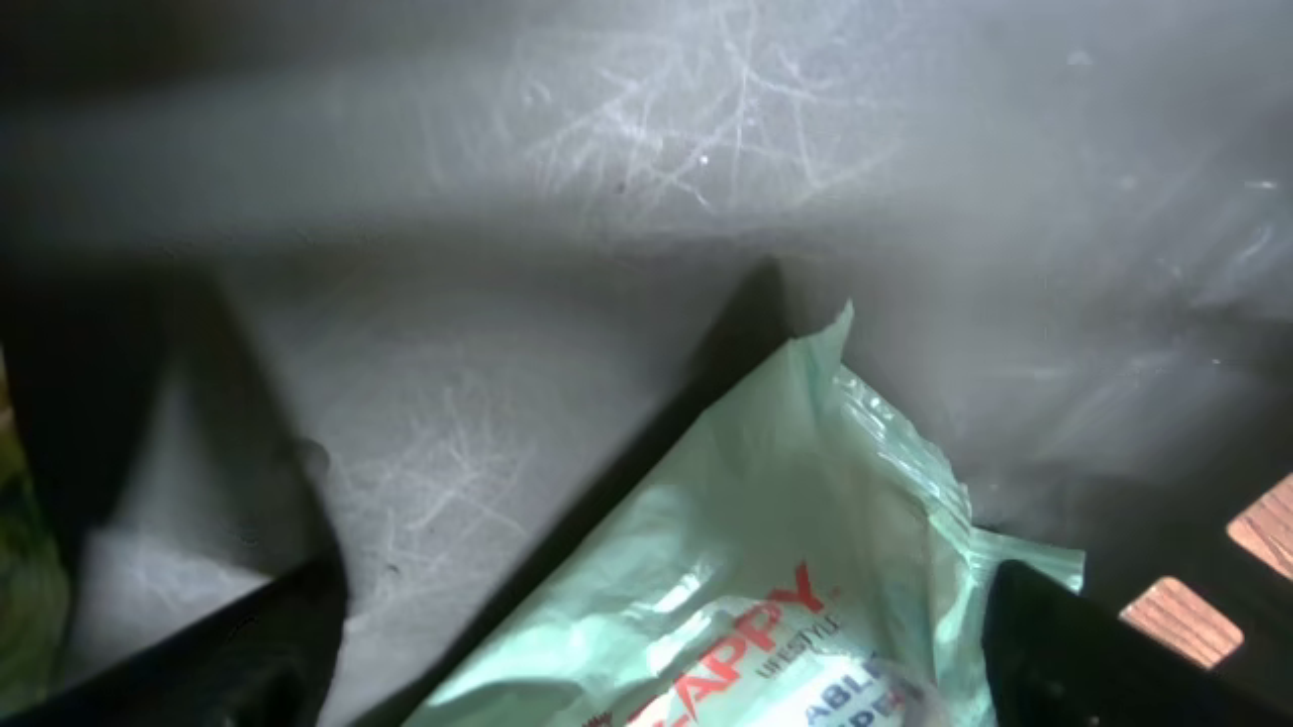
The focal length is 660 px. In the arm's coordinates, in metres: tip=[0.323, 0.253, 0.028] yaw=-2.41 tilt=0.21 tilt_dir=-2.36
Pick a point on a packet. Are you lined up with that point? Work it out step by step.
Packet: pixel (764, 598)
Where the gripper would land: (642, 597)
Error right in the image ≈ 0.014 m
Error up in the image ≈ 0.007 m
Image right, in the arm's axes = (cos(yaw), sin(yaw)) = (cos(-2.41), sin(-2.41)) = (-0.744, -0.668)
Image up, in the arm's axes = (-sin(yaw), cos(yaw)) = (0.668, -0.744)
Move = error right × image right + error up × image up = 0.014 × (-0.744, -0.668) + 0.007 × (0.668, -0.744) = (-0.006, -0.015) m
Goal = tip + move = (0.323, 0.253) + (-0.006, -0.015) = (0.317, 0.238) m
Length of the move = √((-0.006)² + (-0.015)²) = 0.016 m
Lined up (within 0.02 m)? 0.016 < 0.02, so yes
